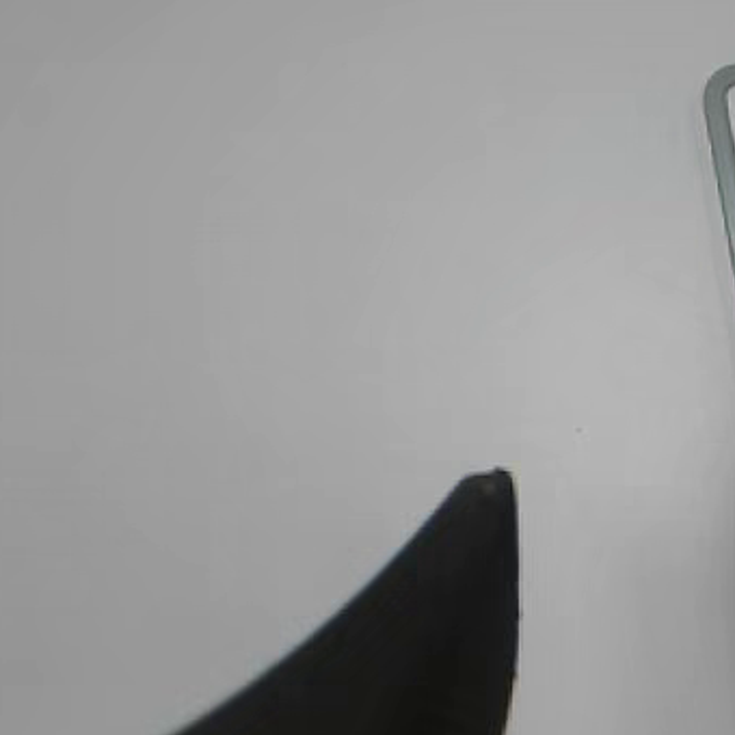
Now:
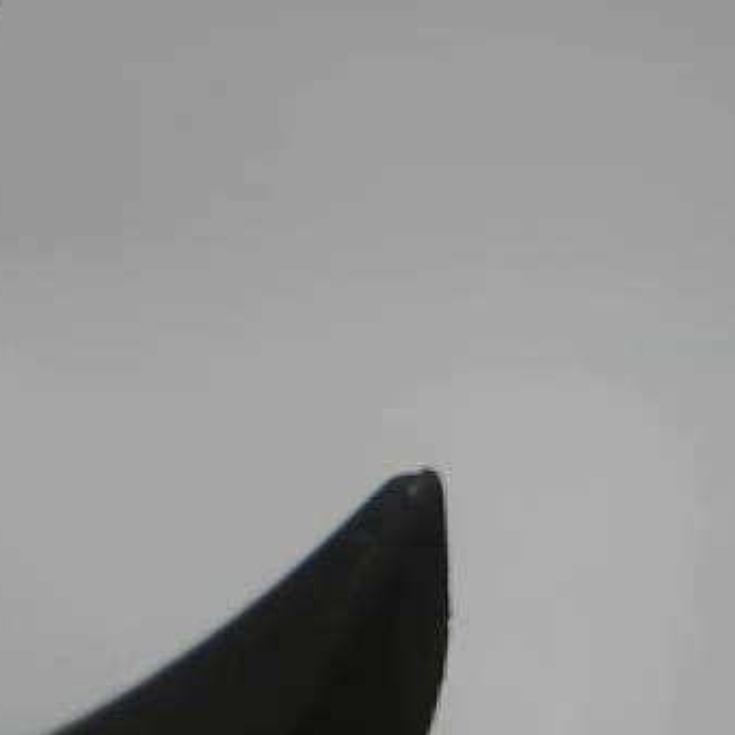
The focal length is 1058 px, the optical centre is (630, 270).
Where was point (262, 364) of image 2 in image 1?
out of view
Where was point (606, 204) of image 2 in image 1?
hidden
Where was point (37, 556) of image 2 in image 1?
out of view
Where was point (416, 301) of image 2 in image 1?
out of view
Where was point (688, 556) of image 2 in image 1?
out of view
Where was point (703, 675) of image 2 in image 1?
out of view
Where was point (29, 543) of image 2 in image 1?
out of view
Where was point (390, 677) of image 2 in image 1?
on the gripper
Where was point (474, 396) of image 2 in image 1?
out of view
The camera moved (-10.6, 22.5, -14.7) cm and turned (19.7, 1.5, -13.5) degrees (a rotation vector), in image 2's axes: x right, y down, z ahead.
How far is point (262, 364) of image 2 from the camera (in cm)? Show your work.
Same point in image 1: out of view, so can't triangulate
Depth by eye ≈ 40.9 cm
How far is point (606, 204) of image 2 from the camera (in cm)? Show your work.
Same point in image 1: hidden, so can't triangulate
Depth by eye ≈ 44.9 cm
